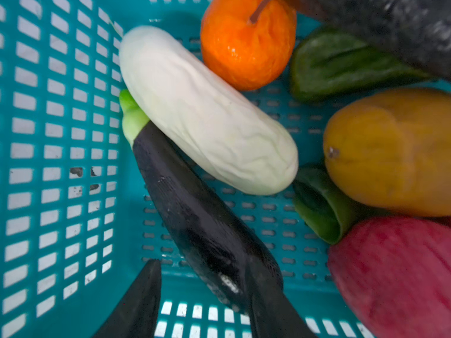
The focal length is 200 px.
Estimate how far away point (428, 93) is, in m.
0.097
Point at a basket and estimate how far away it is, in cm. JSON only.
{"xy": [42, 229], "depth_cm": 10.2}
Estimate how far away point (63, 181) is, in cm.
11.3
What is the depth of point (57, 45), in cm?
11.0
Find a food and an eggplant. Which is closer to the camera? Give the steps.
Food: pixel (407, 140), depth: about 8.8 cm
Eggplant: pixel (217, 243), depth: about 11.4 cm
Compare the depths: 8.8 < 11.4
Closer to the camera: food
